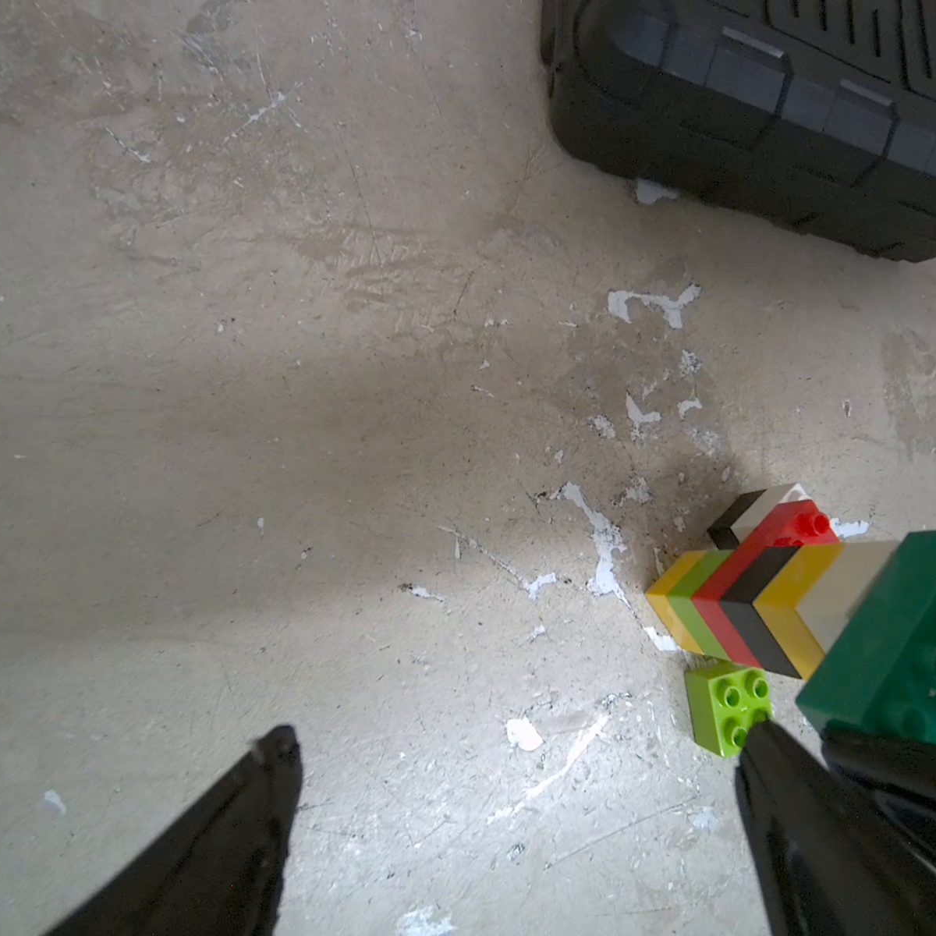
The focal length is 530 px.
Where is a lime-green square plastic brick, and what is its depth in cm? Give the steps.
Pixel: (728, 690)
Edges: (690, 715), (770, 701)
Size in pixels = √((770 - 690)² + (715 - 701)²) = 81 px
Actual size ≈ 3.7 cm
Depth = focal length × actual size / size in pixels = 530 × 3.7 / 81 = 24.2 cm
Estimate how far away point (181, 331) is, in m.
0.210
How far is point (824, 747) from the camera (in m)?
0.126
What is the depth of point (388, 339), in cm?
23.5
